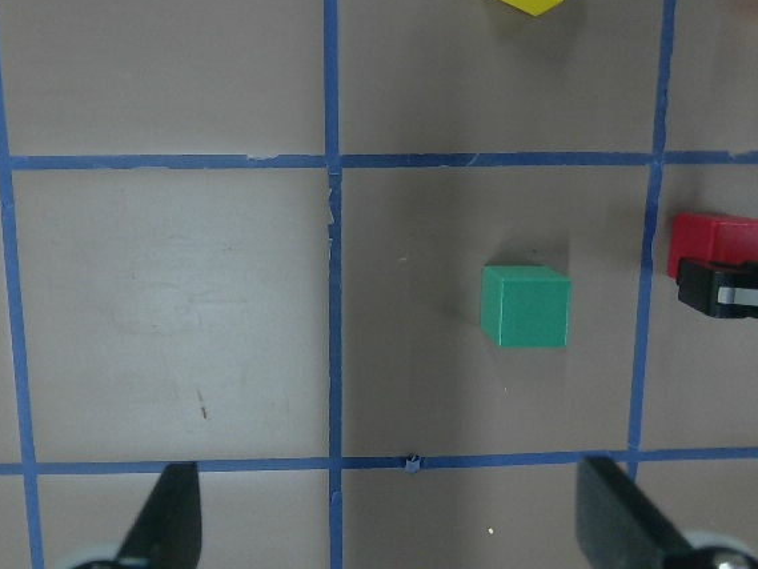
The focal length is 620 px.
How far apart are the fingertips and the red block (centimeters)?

Close to 37 cm.

